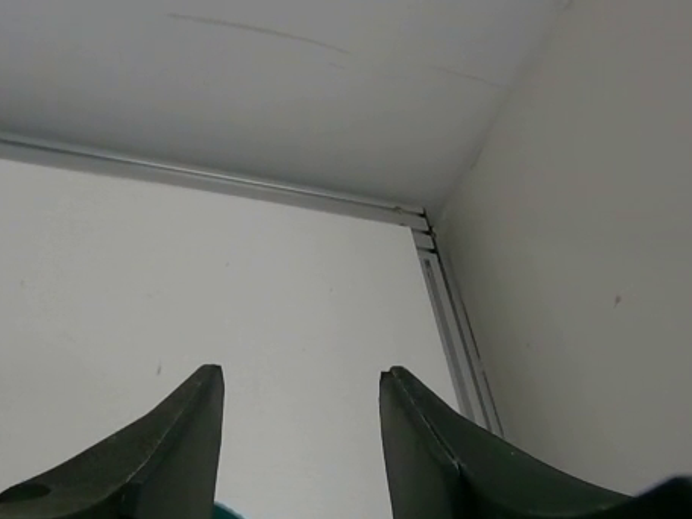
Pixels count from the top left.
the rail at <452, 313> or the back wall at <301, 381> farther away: the rail
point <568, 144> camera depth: 566 millimeters
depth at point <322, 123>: 660 millimeters
